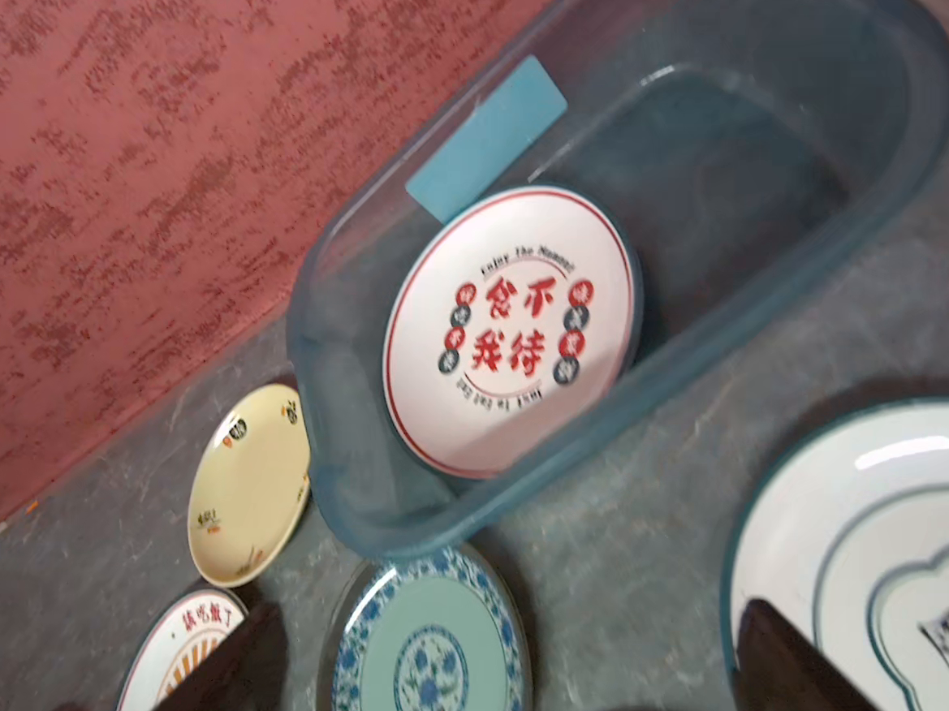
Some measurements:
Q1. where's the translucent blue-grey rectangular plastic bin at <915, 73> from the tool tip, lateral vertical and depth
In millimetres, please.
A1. Right by 168 millimeters, up by 74 millimeters, forward by 173 millimeters

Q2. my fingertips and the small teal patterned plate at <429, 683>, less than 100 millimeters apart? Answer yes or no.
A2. No

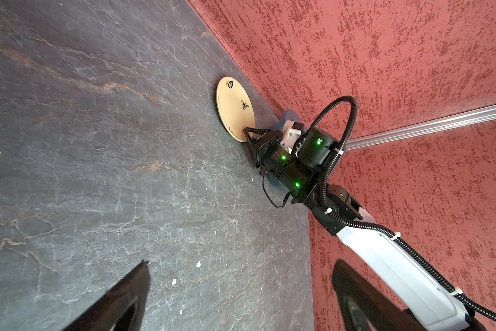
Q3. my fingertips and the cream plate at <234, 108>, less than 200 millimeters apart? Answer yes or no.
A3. No

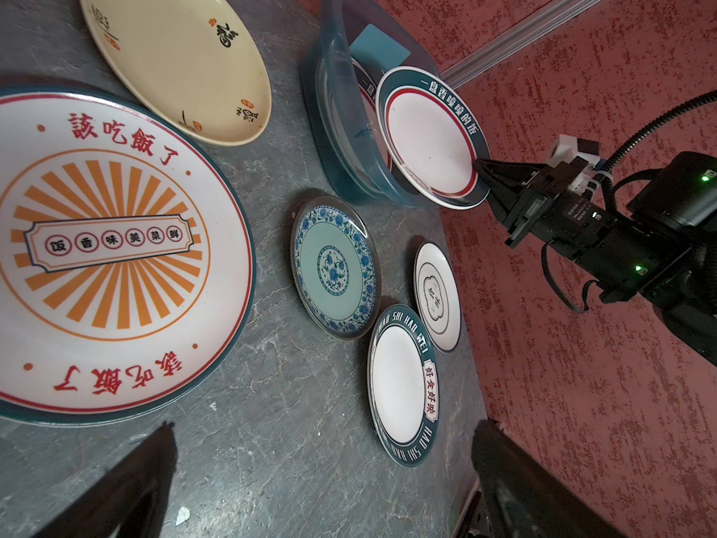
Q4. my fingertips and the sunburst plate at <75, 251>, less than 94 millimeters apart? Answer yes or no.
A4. No

